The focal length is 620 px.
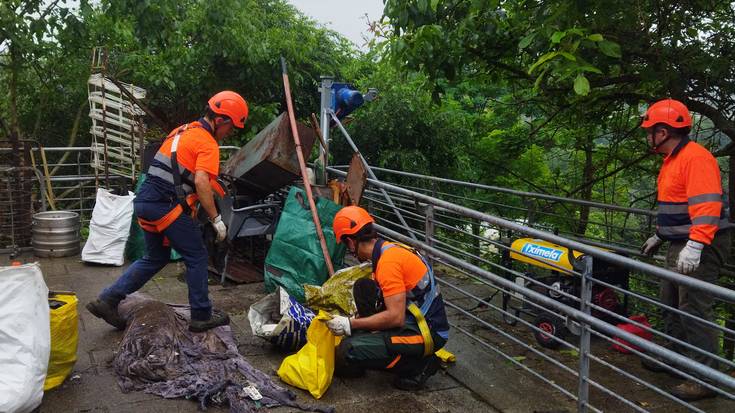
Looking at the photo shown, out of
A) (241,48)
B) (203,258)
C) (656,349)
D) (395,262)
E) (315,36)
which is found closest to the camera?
(656,349)

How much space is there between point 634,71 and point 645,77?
0.81m

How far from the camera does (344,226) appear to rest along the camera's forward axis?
13.6ft

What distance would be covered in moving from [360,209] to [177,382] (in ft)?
5.33

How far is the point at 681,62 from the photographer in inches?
223

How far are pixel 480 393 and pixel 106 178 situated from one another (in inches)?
224

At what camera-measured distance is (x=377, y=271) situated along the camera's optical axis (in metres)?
3.95

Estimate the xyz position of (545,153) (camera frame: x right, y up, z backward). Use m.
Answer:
(3.07, 0.91, -10.75)

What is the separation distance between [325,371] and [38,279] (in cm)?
178

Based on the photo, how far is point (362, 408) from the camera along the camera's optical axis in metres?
3.91

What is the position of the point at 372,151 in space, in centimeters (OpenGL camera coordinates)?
(9, 99, -1123)

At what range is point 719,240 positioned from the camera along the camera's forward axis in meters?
4.37

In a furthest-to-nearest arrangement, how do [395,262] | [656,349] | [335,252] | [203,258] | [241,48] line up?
1. [241,48]
2. [335,252]
3. [203,258]
4. [395,262]
5. [656,349]

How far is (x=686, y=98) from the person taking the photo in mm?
5934

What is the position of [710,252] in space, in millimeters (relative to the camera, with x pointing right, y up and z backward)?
(2381, -319, -4332)

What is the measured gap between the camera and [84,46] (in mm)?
9656

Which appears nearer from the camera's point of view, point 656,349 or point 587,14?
point 656,349

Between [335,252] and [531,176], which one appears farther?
[531,176]

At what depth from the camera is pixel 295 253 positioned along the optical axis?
5688 millimetres

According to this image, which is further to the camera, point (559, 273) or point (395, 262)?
point (559, 273)

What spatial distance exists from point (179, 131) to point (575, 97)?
4.48 metres

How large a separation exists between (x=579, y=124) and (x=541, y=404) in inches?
203

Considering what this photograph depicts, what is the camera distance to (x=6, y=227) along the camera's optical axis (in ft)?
24.3
